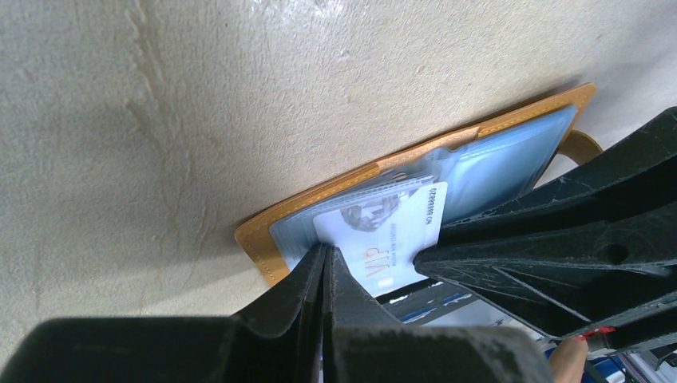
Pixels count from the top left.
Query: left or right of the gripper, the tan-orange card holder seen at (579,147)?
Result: Right
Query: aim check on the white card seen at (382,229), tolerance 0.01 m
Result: No
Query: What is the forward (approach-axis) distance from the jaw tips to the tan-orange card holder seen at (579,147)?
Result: 2.2 in
